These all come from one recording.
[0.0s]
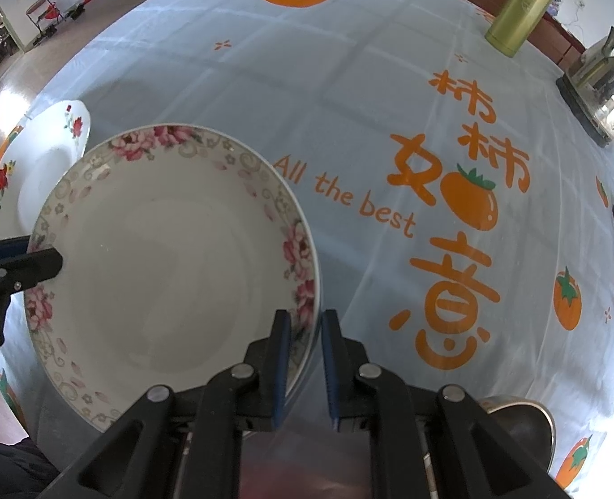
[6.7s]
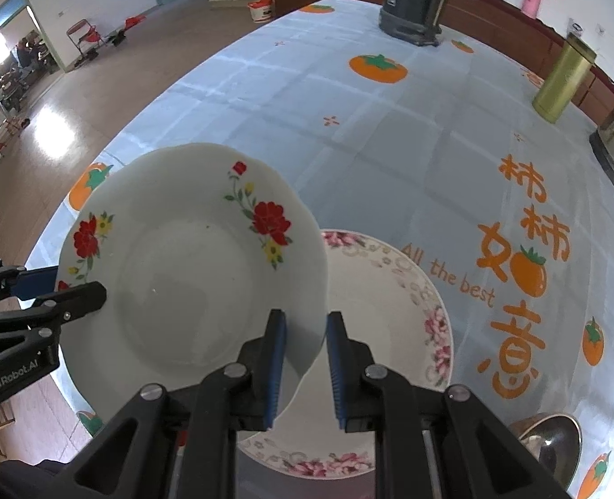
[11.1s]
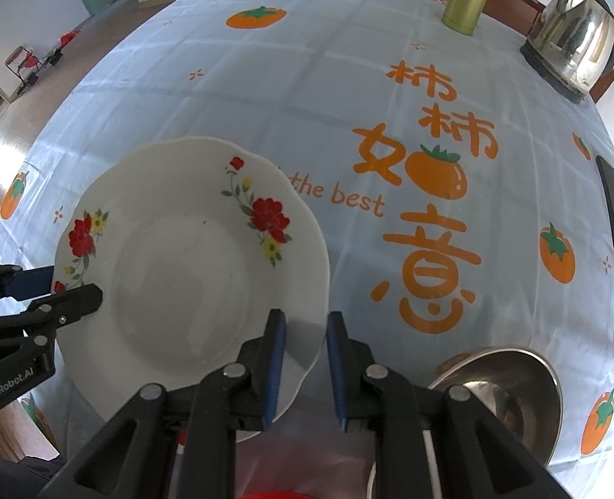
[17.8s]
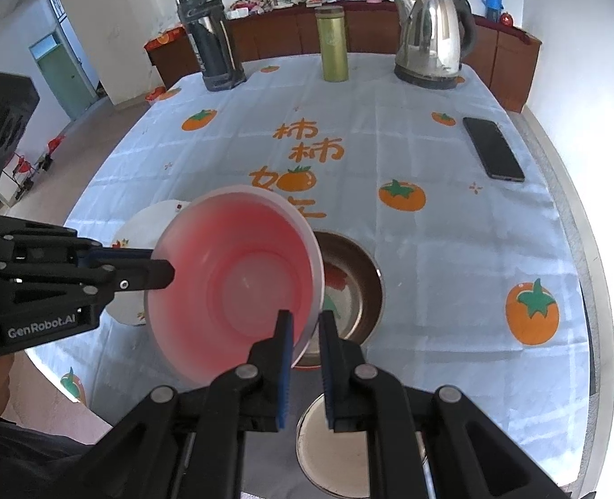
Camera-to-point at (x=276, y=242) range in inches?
6.8

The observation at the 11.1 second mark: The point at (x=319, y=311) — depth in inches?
4.7

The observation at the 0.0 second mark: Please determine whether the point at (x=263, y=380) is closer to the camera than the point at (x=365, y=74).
Yes

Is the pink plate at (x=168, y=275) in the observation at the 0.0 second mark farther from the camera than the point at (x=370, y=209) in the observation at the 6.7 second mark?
No

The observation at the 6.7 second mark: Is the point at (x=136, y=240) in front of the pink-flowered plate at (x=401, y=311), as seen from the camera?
Yes

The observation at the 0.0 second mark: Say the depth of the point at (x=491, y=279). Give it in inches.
6.5

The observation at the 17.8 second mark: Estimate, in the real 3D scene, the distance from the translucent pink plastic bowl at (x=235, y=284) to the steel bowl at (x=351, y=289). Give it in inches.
4.2

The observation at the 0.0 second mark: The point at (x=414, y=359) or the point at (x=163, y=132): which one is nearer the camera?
point at (x=163, y=132)

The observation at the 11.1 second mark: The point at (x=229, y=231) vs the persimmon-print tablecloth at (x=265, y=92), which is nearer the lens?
point at (x=229, y=231)

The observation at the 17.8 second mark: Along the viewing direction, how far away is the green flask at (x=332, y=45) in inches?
18.7

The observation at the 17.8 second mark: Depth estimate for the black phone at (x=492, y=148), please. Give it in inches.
14.4

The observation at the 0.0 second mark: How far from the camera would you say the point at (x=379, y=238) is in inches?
6.6

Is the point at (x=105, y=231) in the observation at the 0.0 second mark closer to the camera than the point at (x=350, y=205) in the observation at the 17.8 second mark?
Yes

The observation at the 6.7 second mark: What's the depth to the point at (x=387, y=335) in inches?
7.3

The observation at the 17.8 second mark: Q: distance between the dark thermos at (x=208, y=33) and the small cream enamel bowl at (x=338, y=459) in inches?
32.2

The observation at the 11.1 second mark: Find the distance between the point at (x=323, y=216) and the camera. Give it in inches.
7.5

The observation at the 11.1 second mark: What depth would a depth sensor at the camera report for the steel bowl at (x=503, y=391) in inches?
4.9

